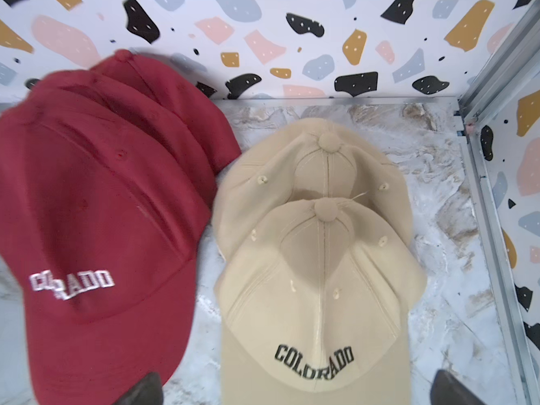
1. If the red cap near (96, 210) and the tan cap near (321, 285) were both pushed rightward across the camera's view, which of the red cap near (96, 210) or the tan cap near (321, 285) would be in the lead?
The tan cap
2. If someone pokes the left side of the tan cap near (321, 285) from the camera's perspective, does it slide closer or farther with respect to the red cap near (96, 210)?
Farther
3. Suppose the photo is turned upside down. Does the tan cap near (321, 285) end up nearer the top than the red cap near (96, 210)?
Yes
